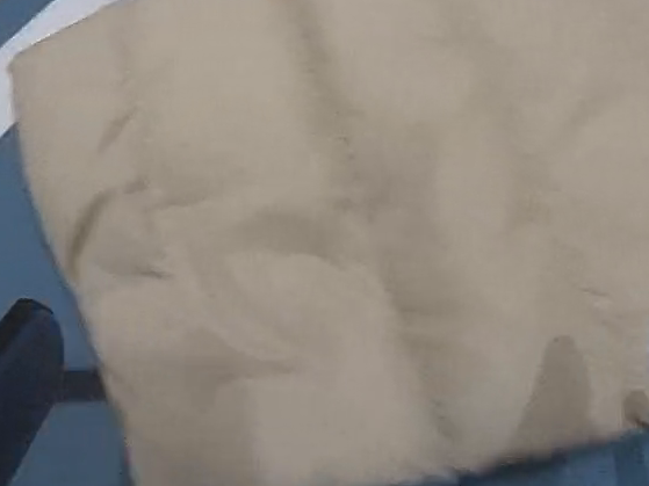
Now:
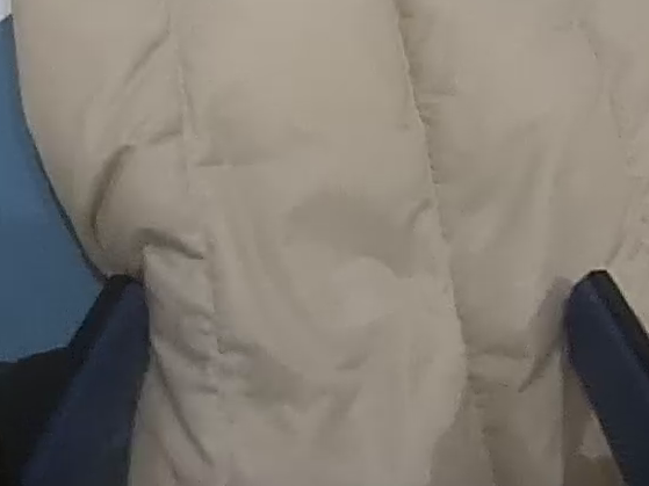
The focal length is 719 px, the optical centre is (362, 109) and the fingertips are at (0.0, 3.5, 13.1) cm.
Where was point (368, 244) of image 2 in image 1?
[301, 244]
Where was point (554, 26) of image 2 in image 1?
[450, 40]
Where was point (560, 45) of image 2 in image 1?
[456, 56]
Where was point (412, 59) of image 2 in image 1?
[328, 93]
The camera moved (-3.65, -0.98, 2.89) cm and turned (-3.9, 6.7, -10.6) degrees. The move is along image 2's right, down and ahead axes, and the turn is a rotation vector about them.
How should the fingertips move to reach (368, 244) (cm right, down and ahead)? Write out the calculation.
Same point in image 1: (301, 244)
Lens distortion: small
Without the rotation = (301, 244) rotated by (3.9, -6.7, 10.6) degrees = (197, 175)
Parallax in x = 197 - 368 = -171 px
Pixels from centre = 197 - 362 = -165 px
Depth = (focal length * move right - pixels from centre * move ahead) / parallax = (719 * (-3.65) - (-165) * 2.89) / (-171) = (-2624.35 - (-476.85)) / (-171) = -2147.5 / (-171) = 12.6 cm
Right of the camera = (x - centre x) * depth / focal length = (368 - 362) * 12.6 / 719 = 0.1 cm
Down from the camera = (y - centre y) * depth / focal length = (244 - 109) * 12.6 / 719 = 2.4 cm
From the fingertips = (right, down, depth) - fingertips = (0.1, 2.4, 12.6) - (0.0, 3.5, 13.1) = (0.1, -1.1, -0.5) cm
Would the fingertips close on that exact spot? maybe
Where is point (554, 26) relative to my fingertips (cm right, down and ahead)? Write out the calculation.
Same point in image 1: (450, 40)
Lens distortion: small
Without the rotation = (450, 40) rotated by (3.9, -6.7, 10.6) degrees = (382, 1)
Parallax in x = 382 - 554 = -172 px
Pixels from centre = 382 - 362 = 20 px
Depth = (focal length * move right - pixels from centre * move ahead) / parallax = (719 * (-3.65) - 20 * 2.89) / (-172) = (-2624.35 - 57.8) / (-172) = -2682.15 / (-172) = 15.6 cm
Right of the camera: about 4.3 cm
Down from the camera: about -1.9 cm
From the fingertips = (right, down, depth) - fingertips = (4.3, -1.9, 15.6) - (0.0, 3.5, 13.1) = (4.3, -5.4, 2.5) cm
Would the fingertips close on that exact spot? no
